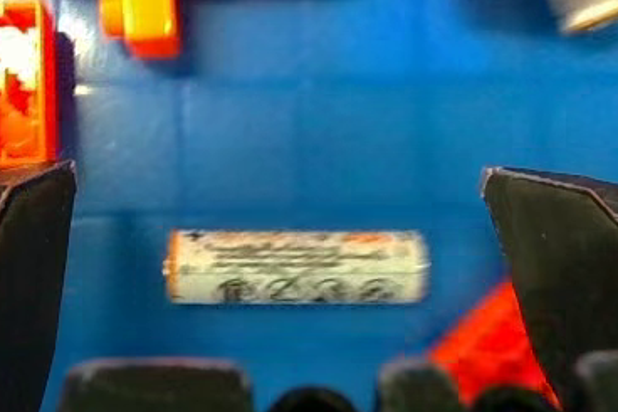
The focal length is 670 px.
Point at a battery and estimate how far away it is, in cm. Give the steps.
Pixel: (212, 266)
Edge pixels: (165, 267), (429, 267)
Size in pixels = 429 - 165 = 264 px
Real size ≈ 4.7 cm
Depth = focal length × real size / size in pixels = 670 × 4.7 / 264 = 11.9 cm
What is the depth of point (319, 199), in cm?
12.8
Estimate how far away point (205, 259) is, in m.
0.116
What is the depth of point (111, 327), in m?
0.122
